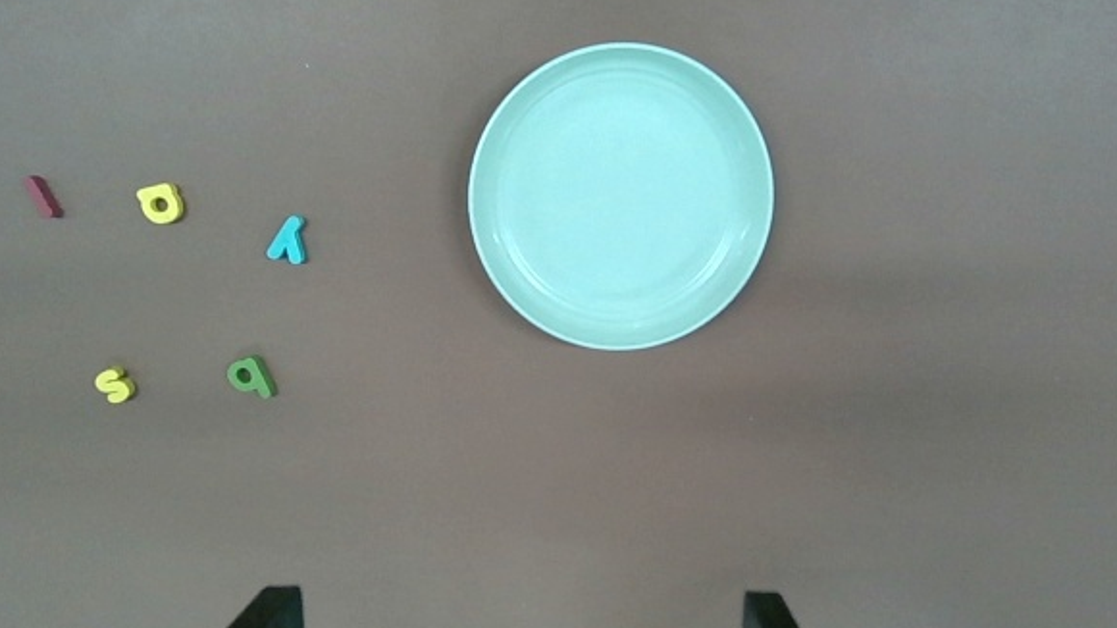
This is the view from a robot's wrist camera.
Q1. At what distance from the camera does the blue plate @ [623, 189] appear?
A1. about 0.50 m

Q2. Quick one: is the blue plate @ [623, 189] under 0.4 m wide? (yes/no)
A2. yes

